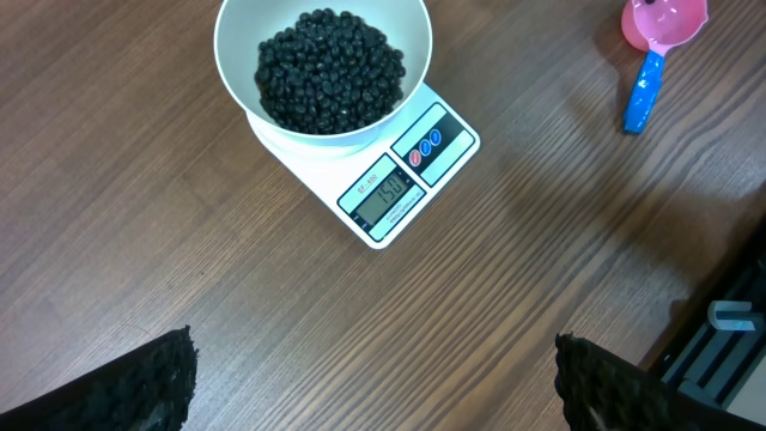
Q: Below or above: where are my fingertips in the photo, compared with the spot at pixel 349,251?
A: below
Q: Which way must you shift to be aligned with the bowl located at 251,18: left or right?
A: left
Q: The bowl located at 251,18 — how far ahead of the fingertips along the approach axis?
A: around 29.2 centimeters
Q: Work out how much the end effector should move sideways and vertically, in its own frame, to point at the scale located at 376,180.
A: left 0.7 centimeters / down 5.7 centimeters
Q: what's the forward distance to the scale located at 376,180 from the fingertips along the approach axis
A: around 26.9 centimeters
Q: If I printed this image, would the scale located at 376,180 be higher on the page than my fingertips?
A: yes
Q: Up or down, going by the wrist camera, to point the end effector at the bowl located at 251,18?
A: up
